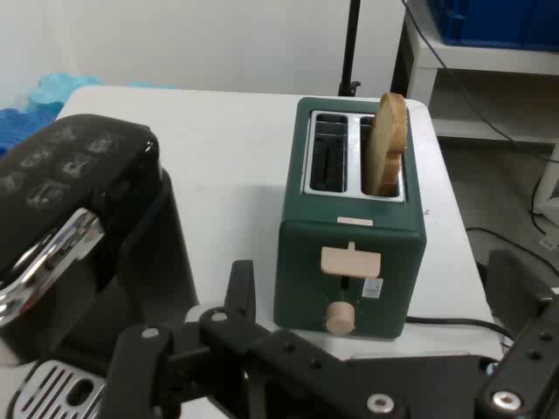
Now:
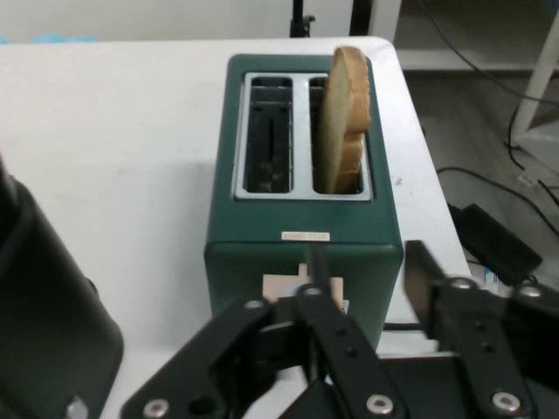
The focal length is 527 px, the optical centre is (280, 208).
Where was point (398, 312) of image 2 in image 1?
[420, 309]
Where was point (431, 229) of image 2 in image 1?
[451, 250]
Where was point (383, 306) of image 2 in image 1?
[409, 287]
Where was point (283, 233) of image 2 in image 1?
[338, 218]
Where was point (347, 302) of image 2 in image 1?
[381, 281]
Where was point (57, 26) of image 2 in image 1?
[138, 78]
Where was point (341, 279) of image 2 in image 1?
[379, 255]
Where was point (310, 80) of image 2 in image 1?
[361, 119]
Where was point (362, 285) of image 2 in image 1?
[394, 265]
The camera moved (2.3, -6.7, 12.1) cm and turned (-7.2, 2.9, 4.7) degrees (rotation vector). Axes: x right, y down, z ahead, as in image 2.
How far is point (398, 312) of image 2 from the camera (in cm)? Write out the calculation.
Same point in image 1: (420, 309)
Lens distortion: small
Without the rotation = (420, 309) rotated by (7.2, -2.9, -4.7) degrees = (395, 231)
Parallax in y = 231 - 312 = -81 px
Pixels from centre = 231 - 208 = 23 px
Depth = (focal length * move down - pixels from centre * move ahead) / parallax = (527 * (-6.7) - 23 * 12.1) / (-81) = (-3530.9 - 278.3) / (-81) = -3809.2 / (-81) = 47.0 cm
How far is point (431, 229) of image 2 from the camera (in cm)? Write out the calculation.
Same point in image 1: (451, 250)
Lens distortion: small
Without the rotation = (451, 250) rotated by (7.2, -2.9, -4.7) degrees = (422, 171)
Parallax in y = 171 - 229 = -58 px
Pixels from centre = 171 - 208 = -37 px
Depth = (focal length * move down - pixels from centre * move ahead) / parallax = (527 * (-6.7) - (-37) * 12.1) / (-58) = (-3530.9 - (-447.7)) / (-58) = -3083.2 / (-58) = 53.2 cm
